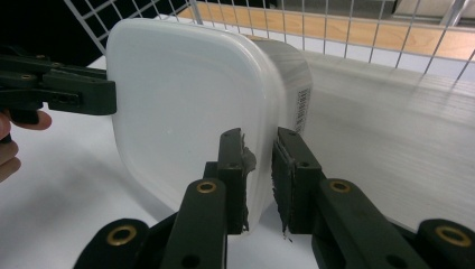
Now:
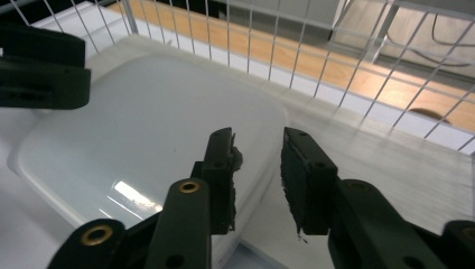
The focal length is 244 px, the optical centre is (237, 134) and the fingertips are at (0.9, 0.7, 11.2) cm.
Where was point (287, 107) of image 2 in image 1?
[341, 74]
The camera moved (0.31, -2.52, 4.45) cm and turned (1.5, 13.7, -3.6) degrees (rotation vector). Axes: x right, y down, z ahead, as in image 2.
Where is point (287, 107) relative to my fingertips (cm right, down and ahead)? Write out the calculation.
Match in image 1: (341, 74)
Lens distortion: small
With the camera's turn undone = (341, 74) rotated by (-1.5, -13.7, 3.6) degrees = (280, 89)
Parallax in y = 89 - 107 = -18 px
Pixels from centre = 89 - 134 = -45 px
Depth = (focal length * move down - pixels from centre * move ahead) / parallax = (244 * (-2.52) - (-45) * 4.45) / (-18) = (-614.88 - (-200.25)) / (-18) = -414.63 / (-18) = 23.0 cm
Right of the camera = (x - centre x) * depth / focal length = (287 - 237) * 23.0 / 244 = 4.7 cm
Down from the camera = (y - centre y) * depth / focal length = (107 - 134) * 23.0 / 244 = -2.5 cm
From the fingertips = (right, down, depth) - fingertips = (4.7, -2.5, 23.0) - (0.9, 0.7, 11.2) = (3.8, -3.2, 11.8) cm
Between the fingers? no
